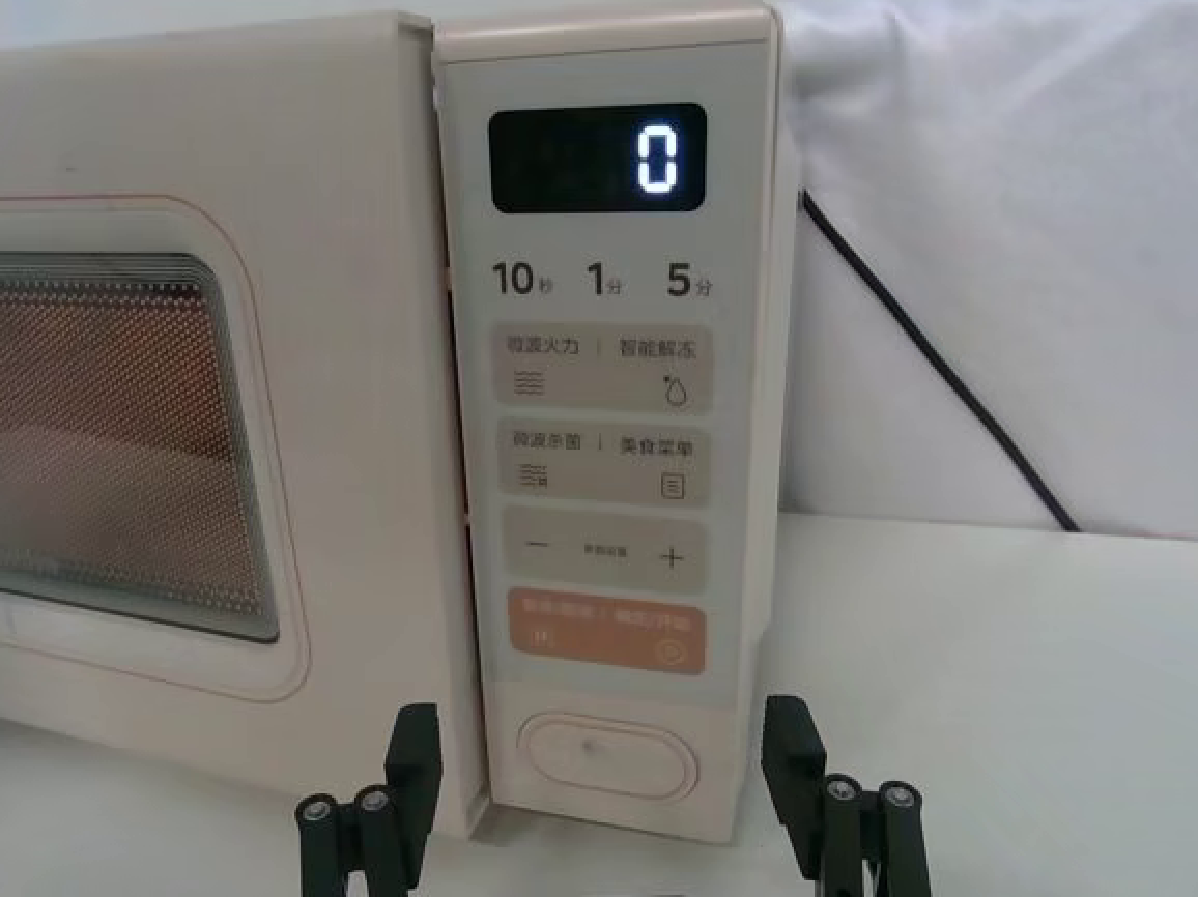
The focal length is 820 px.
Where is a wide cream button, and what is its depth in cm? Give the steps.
Location: (616, 767)
Opposite edges: (520, 741), (695, 771)
Size in pixels = √((695 − 520)² + (771 − 741)²) = 178 px
Real size ≈ 5.6 cm
Depth = focal length × real size / size in pixels = 820 × 5.6 / 178 = 25.8 cm
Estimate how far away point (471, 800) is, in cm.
27.7
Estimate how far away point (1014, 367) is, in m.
0.46
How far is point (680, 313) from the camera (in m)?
0.20
